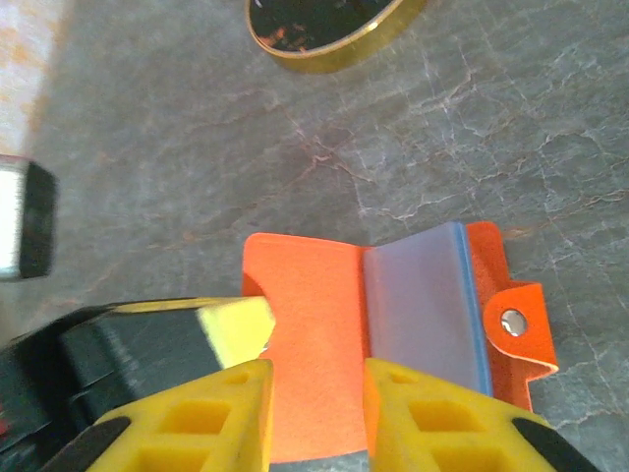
need distance the spot at pixel (x=401, y=313) to the spot at pixel (x=454, y=276)
I need it in mm.
=> 34 mm
Calculate the distance from the spot at pixel (x=254, y=18) to the spot at pixel (x=554, y=27). I need it in mm.
=> 207 mm
Depth-wise, how much farther is the spot at pixel (x=231, y=292) than the spot at pixel (x=401, y=313) (mm)?
=> 86 mm
